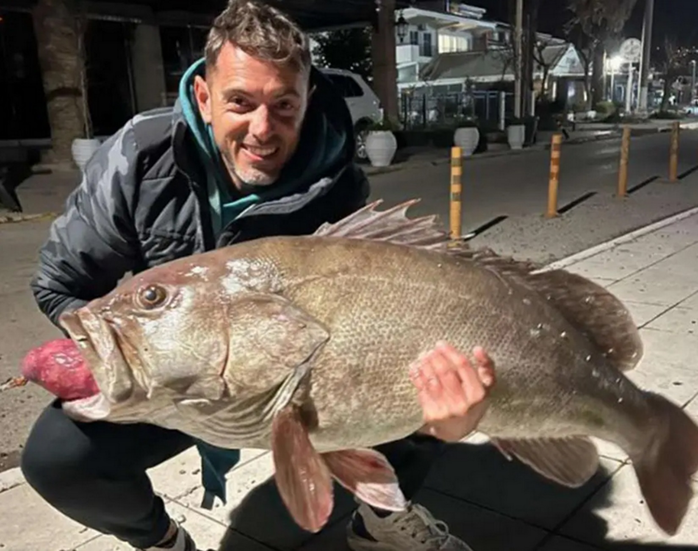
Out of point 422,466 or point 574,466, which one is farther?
point 422,466

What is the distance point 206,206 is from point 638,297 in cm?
442

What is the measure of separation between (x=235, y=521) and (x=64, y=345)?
1.31 meters

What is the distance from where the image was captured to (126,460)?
7.67 feet

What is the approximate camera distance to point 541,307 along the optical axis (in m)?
2.07

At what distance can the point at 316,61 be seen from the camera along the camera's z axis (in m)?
25.0

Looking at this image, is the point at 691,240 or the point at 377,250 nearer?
the point at 377,250

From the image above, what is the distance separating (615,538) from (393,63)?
19.4 m

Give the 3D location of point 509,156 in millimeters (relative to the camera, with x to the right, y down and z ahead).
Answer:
(4396, -3250, 20016)

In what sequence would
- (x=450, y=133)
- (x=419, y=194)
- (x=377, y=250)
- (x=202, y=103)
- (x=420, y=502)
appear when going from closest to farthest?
(x=377, y=250), (x=202, y=103), (x=420, y=502), (x=419, y=194), (x=450, y=133)

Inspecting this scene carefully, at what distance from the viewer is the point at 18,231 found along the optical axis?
32.9 ft

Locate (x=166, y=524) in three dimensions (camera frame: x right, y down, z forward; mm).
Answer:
(-639, 869, 2557)

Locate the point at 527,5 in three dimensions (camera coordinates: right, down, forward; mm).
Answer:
(6530, -9837, 26703)

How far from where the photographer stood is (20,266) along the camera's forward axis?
7852 millimetres

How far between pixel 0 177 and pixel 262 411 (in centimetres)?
1362

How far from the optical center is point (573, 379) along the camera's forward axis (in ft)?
6.79

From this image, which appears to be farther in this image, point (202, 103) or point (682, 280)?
point (682, 280)

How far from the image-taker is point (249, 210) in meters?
2.38

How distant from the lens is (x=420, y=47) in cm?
4669

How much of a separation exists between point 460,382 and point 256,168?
99 cm

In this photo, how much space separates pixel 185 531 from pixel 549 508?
1.46 m

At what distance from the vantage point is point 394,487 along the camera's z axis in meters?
1.92

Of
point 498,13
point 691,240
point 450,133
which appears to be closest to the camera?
point 691,240
